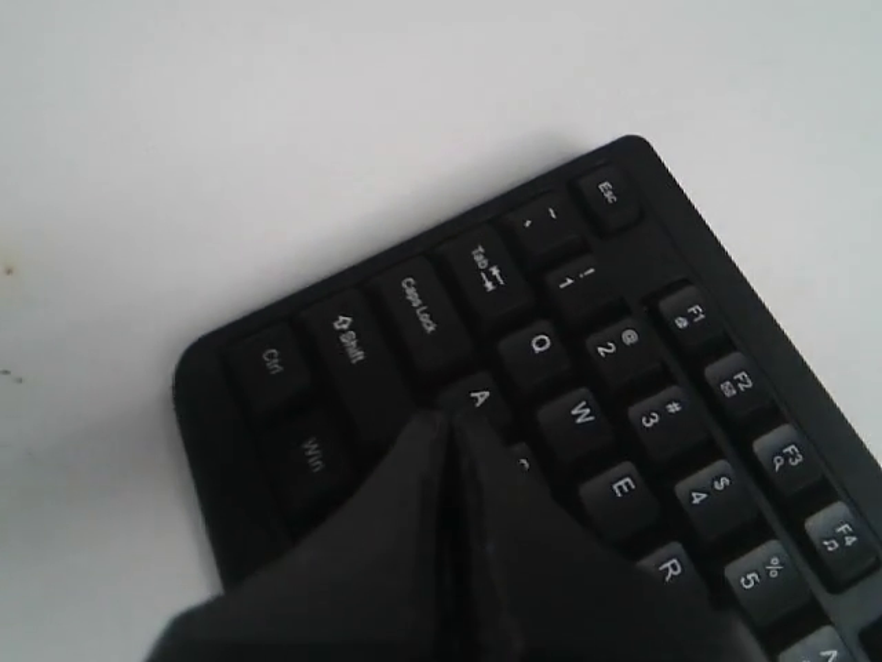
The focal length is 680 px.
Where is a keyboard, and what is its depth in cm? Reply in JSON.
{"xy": [576, 309], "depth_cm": 16.6}
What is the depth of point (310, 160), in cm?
20.1
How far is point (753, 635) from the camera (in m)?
0.141
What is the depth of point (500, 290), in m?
0.168
